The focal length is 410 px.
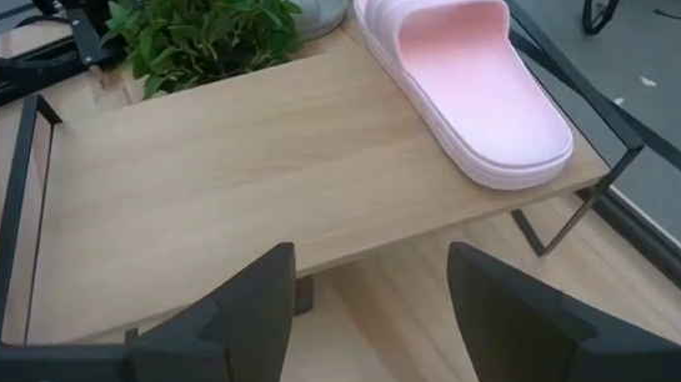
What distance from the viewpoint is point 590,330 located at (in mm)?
62

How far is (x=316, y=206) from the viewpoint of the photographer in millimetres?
288

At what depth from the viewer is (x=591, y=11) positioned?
1765mm

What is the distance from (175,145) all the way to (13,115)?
41.7 centimetres

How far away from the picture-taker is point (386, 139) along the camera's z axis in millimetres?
313

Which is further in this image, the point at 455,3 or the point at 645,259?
the point at 645,259

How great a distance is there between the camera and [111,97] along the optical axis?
0.573 meters

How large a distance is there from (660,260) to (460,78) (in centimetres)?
27.2

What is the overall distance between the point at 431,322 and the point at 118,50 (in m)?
0.585

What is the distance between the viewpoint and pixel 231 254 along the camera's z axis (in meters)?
0.276

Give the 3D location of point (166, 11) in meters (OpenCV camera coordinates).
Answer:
(-0.180, -0.186, 0.414)

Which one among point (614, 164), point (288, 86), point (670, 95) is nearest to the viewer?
point (614, 164)

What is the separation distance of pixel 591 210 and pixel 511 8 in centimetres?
23.2

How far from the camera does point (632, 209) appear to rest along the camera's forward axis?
1.325 feet

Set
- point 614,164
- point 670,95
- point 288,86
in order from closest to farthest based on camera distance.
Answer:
point 614,164 < point 288,86 < point 670,95

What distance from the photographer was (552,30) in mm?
1799

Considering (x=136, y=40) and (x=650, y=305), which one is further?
(x=136, y=40)

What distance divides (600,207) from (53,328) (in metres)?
0.484

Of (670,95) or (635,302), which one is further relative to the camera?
(670,95)

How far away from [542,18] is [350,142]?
76.46 inches

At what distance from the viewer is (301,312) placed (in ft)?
1.276

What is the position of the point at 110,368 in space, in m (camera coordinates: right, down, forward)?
(-0.020, 0.016, 0.035)

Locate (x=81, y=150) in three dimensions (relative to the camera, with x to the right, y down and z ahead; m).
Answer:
(-0.217, -0.034, 0.336)
